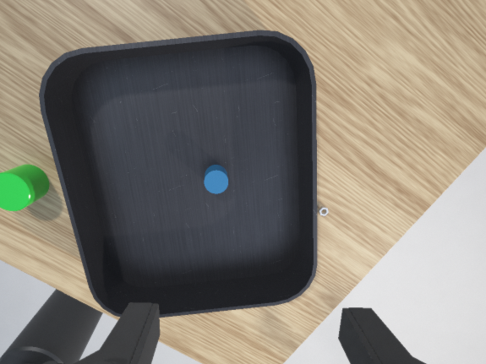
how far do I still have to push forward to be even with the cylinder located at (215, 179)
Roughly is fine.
Still 21 centimeters.

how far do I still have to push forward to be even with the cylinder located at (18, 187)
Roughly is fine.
Still 20 centimeters.

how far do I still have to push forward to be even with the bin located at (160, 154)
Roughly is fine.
Still 24 centimeters.

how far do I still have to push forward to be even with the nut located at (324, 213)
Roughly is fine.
Still 25 centimeters.

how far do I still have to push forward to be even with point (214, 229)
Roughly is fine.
Still 24 centimeters.

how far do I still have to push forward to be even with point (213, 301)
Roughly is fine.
Still 21 centimeters.

